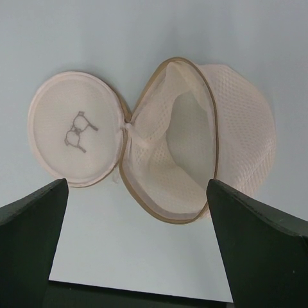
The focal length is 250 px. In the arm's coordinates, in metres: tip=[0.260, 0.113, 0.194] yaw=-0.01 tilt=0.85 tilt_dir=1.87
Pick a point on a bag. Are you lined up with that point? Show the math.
Bag: pixel (187, 147)
Spot straight below the gripper: (185, 157)
Offset right in the image: about 0.003 m
Offset up in the image: about 0.012 m
Image right, in the arm's axes = (cos(yaw), sin(yaw)) = (cos(-0.01), sin(-0.01)) = (1.000, -0.010)
Image up, in the arm's axes = (-sin(yaw), cos(yaw)) = (0.010, 1.000)
Move = offset right * image right + offset up * image up = 0.003 * (1.000, -0.010) + 0.012 * (0.010, 1.000) = (0.003, 0.012) m
Goal = tip + move = (0.260, 0.113) + (0.003, 0.012) = (0.263, 0.125) m
Length of the move = sqrt(0.003^2 + 0.012^2) = 0.012 m
Lined up (within 0.02 m)? 0.012 < 0.02, so yes
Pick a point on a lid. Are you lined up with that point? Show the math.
Lid: pixel (75, 128)
Spot straight below the gripper: (185, 157)
Offset right in the image: about -0.156 m
Offset up in the image: about 0.038 m
Image right, in the arm's axes = (cos(yaw), sin(yaw)) = (cos(-0.01), sin(-0.01)) = (1.000, -0.010)
Image up, in the arm's axes = (-sin(yaw), cos(yaw)) = (0.010, 1.000)
Move = offset right * image right + offset up * image up = -0.156 * (1.000, -0.010) + 0.038 * (0.010, 1.000) = (-0.156, 0.040) m
Goal = tip + move = (0.260, 0.113) + (-0.156, 0.040) = (0.104, 0.153) m
Length of the move = sqrt((-0.156)^2 + 0.040^2) = 0.161 m
Lined up (within 0.02 m)? 0.161 >= 0.02, so no
